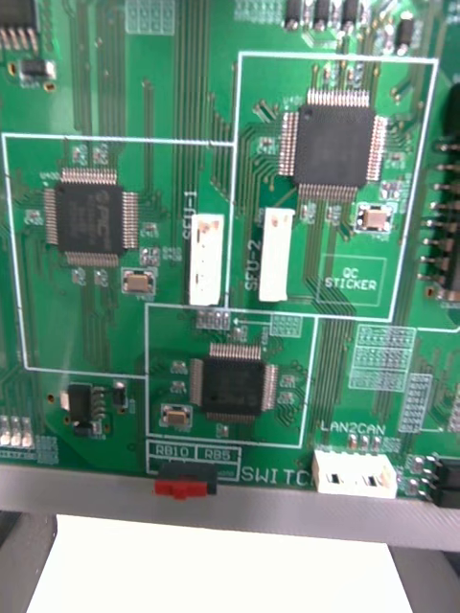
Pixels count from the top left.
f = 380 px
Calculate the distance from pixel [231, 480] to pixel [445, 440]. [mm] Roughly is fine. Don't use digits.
Thirty-seven millimetres
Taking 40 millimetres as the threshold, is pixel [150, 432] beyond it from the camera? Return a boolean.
True
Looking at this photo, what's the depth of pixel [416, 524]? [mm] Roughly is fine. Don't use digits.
Sixty-seven millimetres
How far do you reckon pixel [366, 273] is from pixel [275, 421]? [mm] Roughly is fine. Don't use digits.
Twenty-eight millimetres
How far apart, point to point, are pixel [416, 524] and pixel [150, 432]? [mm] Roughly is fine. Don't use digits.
Fifty millimetres
